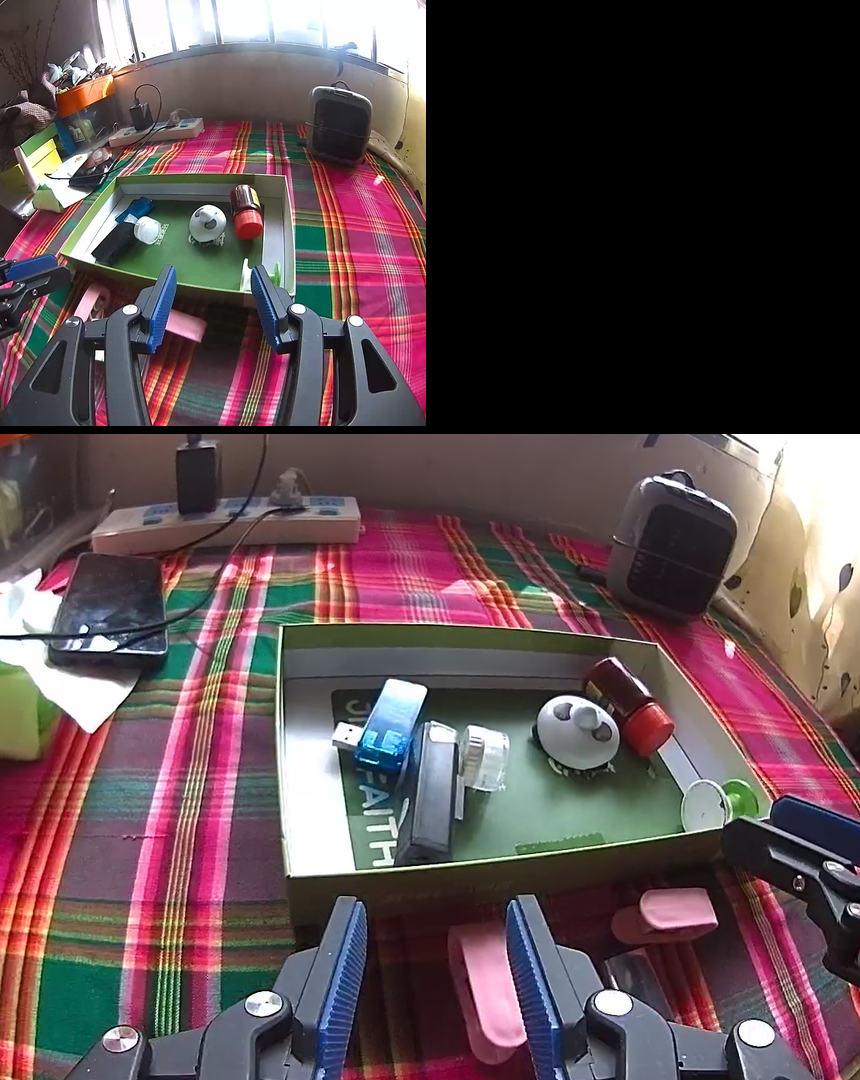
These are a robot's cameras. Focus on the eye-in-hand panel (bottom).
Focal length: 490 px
The green-and-white spool at (719, 801) appears at a camera distance of 21cm.
The black bar at (431, 793) appears at a camera distance of 18cm.
The green cardboard tray at (513, 873) appears at a camera distance of 17cm.
The red-capped bottle at (628, 706) appears at a camera distance of 25cm.
The small grey heater at (671, 547) appears at a camera distance of 37cm.
The phone at (110, 611) appears at a camera distance of 24cm.
